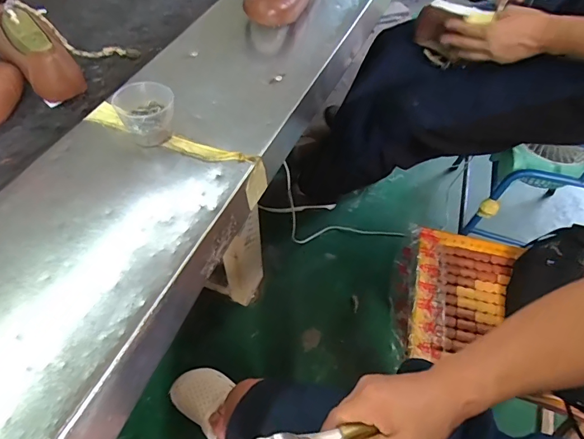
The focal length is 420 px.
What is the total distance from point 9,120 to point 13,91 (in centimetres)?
3.8

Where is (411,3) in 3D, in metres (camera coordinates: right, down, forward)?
(0.552, -0.994, 1.947)

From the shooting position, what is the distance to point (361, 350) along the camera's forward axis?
1.004 m

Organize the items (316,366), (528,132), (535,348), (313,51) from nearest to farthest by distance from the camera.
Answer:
(535,348) → (313,51) → (528,132) → (316,366)

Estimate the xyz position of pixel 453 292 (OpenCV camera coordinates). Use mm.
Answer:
(244, 110, 637)

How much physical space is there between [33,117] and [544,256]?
0.746 metres

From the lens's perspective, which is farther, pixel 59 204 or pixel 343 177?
pixel 343 177

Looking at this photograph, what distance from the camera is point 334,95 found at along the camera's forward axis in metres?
1.394

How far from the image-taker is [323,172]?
44.28 inches

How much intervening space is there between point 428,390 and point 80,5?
0.743m

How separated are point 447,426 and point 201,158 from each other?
1.185 ft

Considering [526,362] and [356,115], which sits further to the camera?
[356,115]

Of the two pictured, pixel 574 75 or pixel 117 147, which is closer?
pixel 117 147

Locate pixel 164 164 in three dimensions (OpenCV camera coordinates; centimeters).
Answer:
(-14.0, -6.0, 46.7)

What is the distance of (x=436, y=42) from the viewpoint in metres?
0.804

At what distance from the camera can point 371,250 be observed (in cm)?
117.8

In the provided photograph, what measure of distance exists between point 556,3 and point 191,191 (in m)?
0.799

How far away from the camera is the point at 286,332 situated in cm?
104.5

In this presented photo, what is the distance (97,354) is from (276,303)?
75.7 centimetres

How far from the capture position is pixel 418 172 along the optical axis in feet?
4.171

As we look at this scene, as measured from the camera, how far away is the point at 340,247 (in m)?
1.175

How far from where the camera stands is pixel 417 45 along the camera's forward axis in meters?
0.828

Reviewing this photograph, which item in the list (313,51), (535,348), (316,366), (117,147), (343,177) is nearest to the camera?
(535,348)
